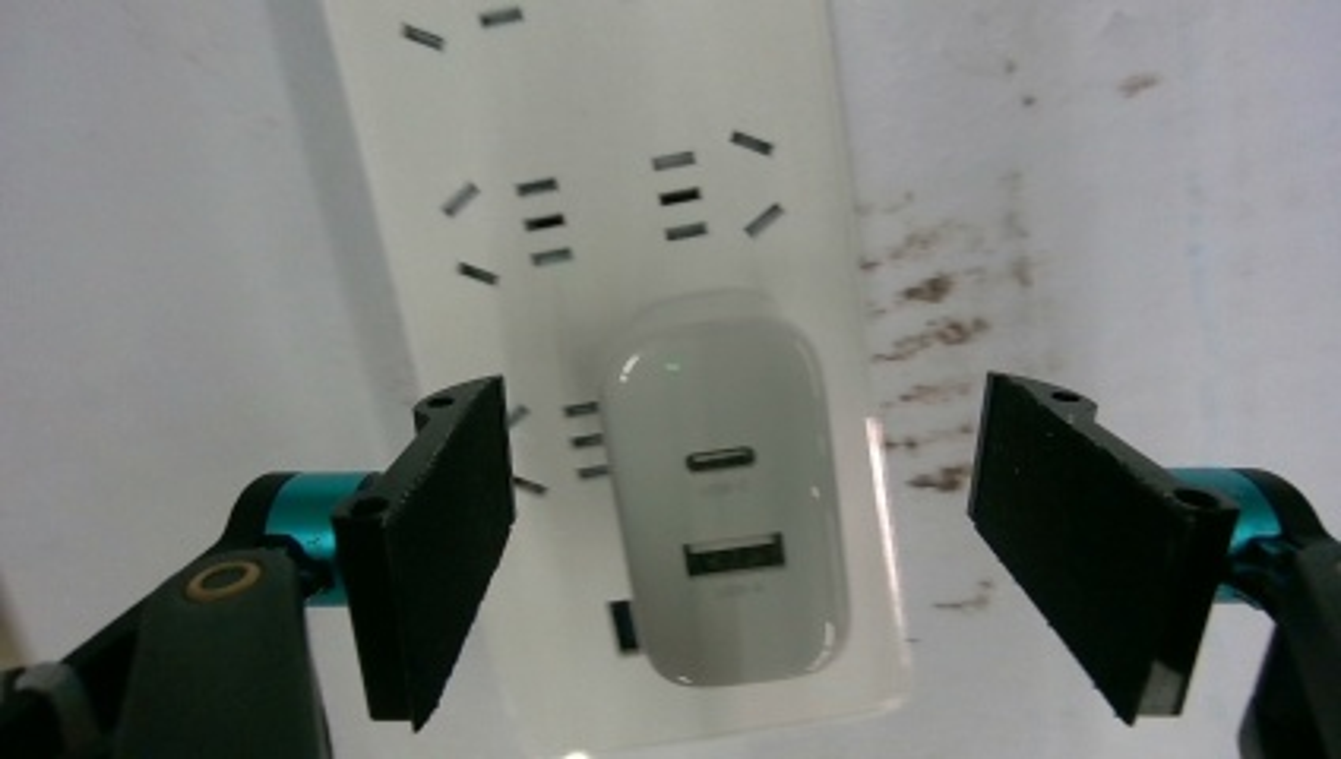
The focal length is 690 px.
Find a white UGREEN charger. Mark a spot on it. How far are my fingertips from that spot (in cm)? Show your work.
Where the fingertips would meet: at (724, 419), depth ≈ 11.2 cm
White UGREEN charger: at (713, 409), depth ≈ 10.9 cm
Ahead = object depth - fingertip depth = 10.9 - 11.2 = -0.3 cm
Right of the fingertips ≈ -0.2 cm
Down from the fingertips ≈ -0.2 cm
Distance = √(ahead² + right² + down²) = √((-0.3)² + (-0.2)² + (-0.2)²) = 0.4 cm
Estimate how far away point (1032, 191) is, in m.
0.15
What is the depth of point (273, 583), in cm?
6.1
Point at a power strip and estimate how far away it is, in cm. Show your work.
Location: (602, 150)
Edges: (420, 381), (862, 323)
Apparent span = √((862 - 420)² + (381 - 323)²) = 446 px
True span ≈ 8.4 cm
Distance from the camera = focal length × true span / apparent span = 690 × 8.4 / 446 = 13.0 cm
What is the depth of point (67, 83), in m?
0.15
